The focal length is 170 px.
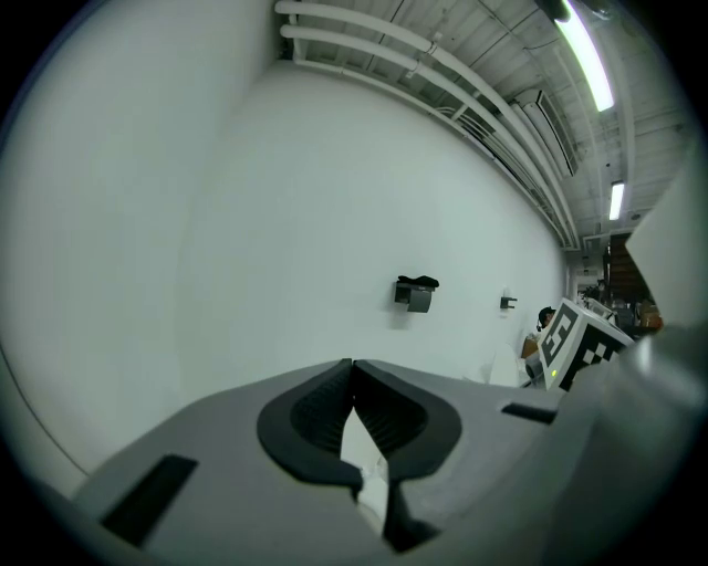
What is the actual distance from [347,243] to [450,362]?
1005mm

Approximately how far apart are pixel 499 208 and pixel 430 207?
988 millimetres

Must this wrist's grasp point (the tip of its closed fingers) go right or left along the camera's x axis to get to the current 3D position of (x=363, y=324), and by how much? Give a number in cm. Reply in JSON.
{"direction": "right", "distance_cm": 4.4}

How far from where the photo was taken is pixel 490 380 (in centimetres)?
66.2

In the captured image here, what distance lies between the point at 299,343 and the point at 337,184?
789 mm

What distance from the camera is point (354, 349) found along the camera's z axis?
771 mm

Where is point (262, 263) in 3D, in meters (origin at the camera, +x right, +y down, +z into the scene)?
(-0.388, -0.073, 0.667)

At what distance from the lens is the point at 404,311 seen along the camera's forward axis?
85.4 cm

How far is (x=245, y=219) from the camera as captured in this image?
0.645m

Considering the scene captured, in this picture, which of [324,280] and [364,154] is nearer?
[324,280]

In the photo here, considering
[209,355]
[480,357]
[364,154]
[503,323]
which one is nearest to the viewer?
[209,355]

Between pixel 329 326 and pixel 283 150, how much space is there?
913 millimetres

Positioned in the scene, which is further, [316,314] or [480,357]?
[480,357]

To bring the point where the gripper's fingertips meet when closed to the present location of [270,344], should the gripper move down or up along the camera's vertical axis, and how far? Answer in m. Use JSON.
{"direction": "down", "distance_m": 0.229}

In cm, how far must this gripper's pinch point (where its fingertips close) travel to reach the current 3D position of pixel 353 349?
71.8

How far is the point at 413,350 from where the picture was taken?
2.840 feet

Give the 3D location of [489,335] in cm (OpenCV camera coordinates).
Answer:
(111.5, 45.0, 109.5)

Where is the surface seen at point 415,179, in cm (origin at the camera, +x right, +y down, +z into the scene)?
(39.2, -63.1, 91.1)

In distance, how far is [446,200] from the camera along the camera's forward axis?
0.980 metres

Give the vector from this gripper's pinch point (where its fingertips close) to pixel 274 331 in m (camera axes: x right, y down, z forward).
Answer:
(-0.347, 0.169, 0.563)

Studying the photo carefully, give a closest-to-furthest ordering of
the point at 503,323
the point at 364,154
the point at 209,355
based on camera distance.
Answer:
the point at 209,355, the point at 364,154, the point at 503,323

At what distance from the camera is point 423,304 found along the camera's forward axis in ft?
2.540

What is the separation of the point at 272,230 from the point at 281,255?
12.3 centimetres

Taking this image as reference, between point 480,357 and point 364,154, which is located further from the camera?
point 480,357

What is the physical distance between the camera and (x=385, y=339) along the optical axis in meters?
0.819

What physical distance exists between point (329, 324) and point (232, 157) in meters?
0.971

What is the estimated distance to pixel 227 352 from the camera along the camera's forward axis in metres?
0.604
